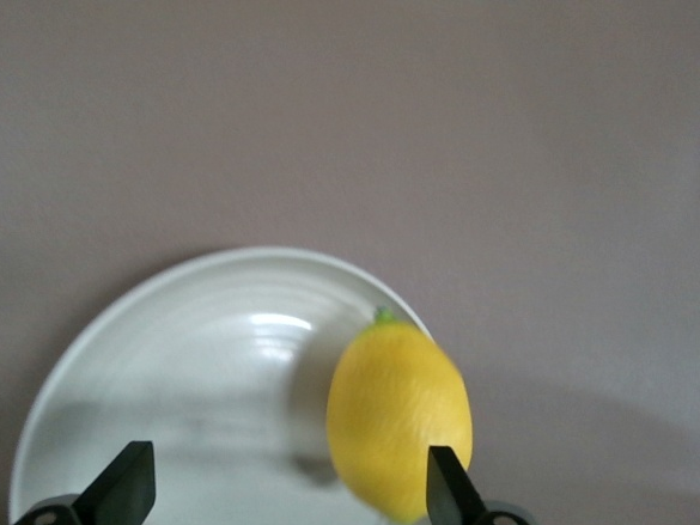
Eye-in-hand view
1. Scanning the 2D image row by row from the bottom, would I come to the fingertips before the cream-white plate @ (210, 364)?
Yes.
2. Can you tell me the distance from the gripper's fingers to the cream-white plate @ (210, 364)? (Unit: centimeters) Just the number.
5.3
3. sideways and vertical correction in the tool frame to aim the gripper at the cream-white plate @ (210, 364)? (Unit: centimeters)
3.4 left, 3.1 up
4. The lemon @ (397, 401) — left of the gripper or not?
No.
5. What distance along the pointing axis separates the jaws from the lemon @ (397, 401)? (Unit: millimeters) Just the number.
21
